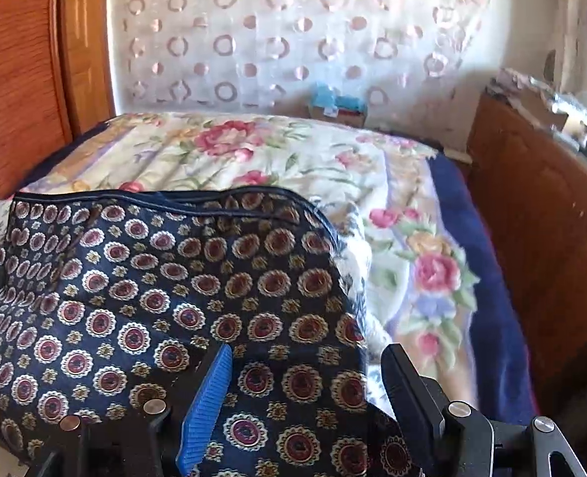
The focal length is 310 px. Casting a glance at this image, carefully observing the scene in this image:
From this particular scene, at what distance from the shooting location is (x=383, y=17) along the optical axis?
1.346 m

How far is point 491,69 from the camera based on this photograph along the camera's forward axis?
1.372 m

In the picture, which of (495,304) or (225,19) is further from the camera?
(225,19)

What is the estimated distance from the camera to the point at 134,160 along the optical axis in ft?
2.954

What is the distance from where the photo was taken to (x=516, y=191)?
1139mm

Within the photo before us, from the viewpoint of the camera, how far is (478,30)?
1.234 m

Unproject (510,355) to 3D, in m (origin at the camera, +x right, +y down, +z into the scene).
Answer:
(0.385, 0.198, 0.416)

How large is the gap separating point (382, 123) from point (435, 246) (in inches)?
52.38

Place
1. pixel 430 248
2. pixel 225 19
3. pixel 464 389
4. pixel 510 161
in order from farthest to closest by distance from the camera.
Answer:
pixel 225 19, pixel 510 161, pixel 430 248, pixel 464 389

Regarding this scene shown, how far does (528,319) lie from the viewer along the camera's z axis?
91.9 centimetres

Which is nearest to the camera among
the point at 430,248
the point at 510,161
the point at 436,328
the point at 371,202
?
the point at 436,328

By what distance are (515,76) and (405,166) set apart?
1031 mm

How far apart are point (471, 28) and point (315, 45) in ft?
3.073

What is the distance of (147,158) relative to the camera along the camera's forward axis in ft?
2.983

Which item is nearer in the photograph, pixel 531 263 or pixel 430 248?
pixel 430 248

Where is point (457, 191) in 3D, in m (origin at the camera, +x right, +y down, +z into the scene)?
(0.517, -0.160, 0.873)

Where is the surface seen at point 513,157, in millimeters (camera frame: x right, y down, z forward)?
(1049, -419, 1164)

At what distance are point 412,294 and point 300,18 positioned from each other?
5.439 ft

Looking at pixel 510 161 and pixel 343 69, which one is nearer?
pixel 510 161

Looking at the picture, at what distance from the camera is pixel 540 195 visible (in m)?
0.950

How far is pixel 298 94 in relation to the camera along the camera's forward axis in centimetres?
175.1

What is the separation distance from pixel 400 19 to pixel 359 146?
1.027 metres

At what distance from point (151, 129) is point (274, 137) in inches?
19.91
